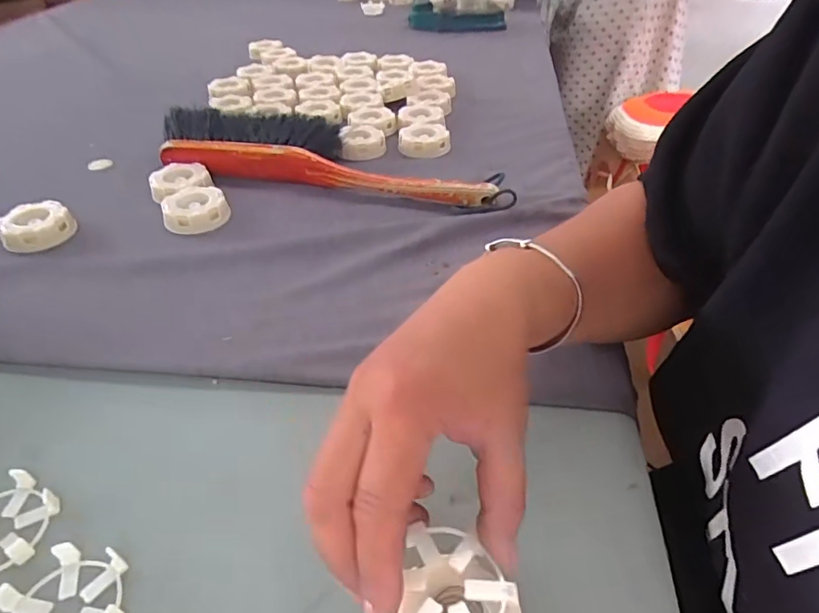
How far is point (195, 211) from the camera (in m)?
0.517
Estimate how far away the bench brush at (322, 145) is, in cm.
58.3
